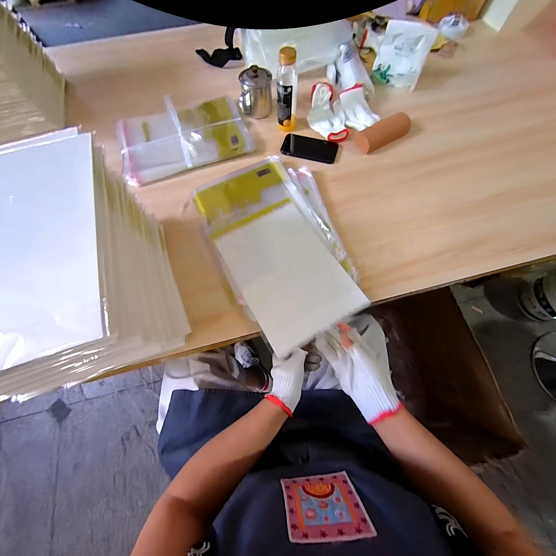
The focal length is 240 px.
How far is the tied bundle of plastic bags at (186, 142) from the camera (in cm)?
67.4
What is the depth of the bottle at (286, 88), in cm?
61.4
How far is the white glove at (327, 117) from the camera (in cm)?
68.4
